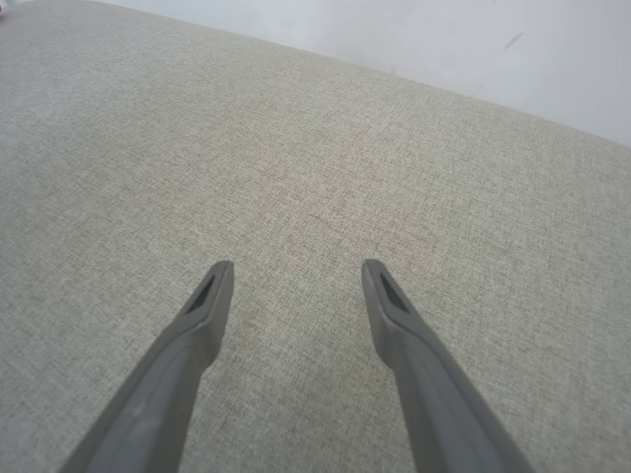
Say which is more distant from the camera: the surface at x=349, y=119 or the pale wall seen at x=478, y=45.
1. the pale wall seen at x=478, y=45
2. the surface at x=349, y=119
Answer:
1
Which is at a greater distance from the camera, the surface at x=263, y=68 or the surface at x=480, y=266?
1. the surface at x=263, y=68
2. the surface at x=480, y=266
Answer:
1
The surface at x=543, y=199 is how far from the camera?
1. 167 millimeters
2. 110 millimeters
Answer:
1
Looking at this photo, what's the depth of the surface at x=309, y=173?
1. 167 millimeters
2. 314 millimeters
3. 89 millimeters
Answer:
1
